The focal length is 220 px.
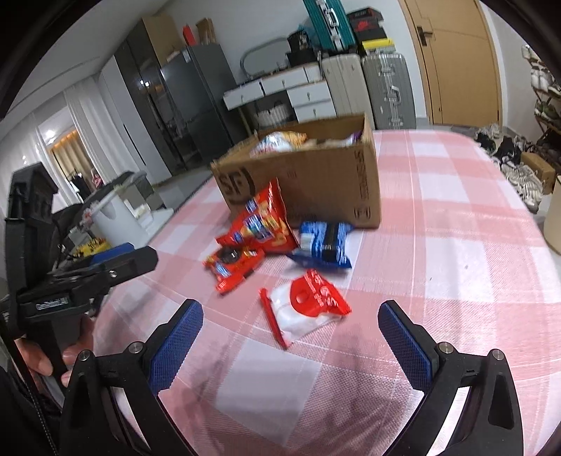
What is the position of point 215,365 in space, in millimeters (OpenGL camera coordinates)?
(-77, -128, -186)

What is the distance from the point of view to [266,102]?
2.099 m

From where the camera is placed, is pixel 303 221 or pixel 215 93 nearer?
pixel 303 221

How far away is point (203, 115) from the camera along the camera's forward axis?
219.3cm

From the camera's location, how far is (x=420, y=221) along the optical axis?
0.241 m

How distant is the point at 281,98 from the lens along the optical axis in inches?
79.97

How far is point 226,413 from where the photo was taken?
14.4 cm

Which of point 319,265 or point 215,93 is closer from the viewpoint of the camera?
point 319,265

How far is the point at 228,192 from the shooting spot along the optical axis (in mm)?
296

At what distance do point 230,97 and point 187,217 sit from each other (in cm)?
226.7

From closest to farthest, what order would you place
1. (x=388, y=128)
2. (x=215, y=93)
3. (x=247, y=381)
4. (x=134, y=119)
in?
(x=247, y=381), (x=388, y=128), (x=215, y=93), (x=134, y=119)

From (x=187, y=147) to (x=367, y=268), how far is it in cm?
338.1

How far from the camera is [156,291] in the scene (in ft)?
1.009

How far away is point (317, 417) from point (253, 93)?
8.352ft

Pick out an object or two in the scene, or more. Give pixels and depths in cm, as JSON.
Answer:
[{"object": "counter", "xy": [455, 246], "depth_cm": 19.6}]

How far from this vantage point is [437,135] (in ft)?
1.381

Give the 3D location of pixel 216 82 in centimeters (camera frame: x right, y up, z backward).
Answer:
(-89.5, 194.4, -198.8)

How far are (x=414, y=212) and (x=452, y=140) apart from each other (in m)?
0.354
